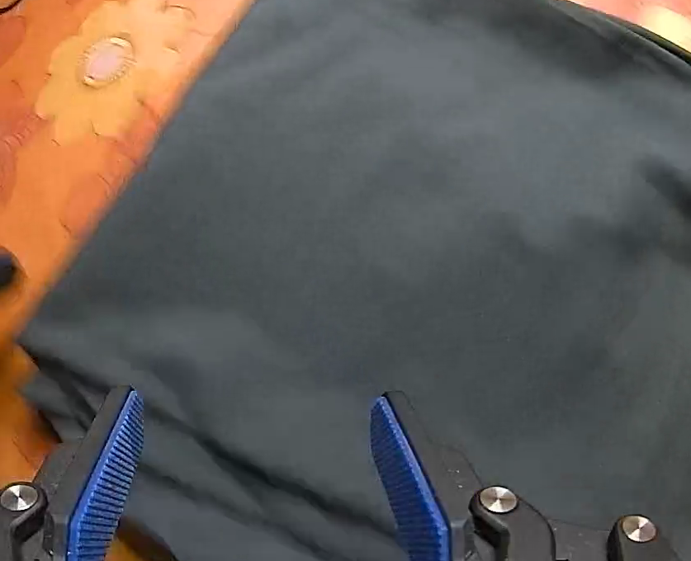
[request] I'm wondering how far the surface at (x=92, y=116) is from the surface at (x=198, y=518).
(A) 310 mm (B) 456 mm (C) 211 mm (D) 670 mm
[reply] (C)
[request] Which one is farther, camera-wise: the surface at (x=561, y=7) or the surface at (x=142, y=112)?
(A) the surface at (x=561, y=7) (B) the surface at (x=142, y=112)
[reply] (B)
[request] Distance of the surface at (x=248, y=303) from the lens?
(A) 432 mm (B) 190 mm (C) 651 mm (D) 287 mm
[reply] (B)
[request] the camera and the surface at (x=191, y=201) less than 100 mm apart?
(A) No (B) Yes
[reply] (A)
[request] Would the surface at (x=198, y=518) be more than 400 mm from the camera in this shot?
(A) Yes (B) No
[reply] (B)
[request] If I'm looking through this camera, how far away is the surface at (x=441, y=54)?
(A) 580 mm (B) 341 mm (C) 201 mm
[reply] (C)
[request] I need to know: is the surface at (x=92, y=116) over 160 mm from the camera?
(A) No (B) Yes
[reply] (B)
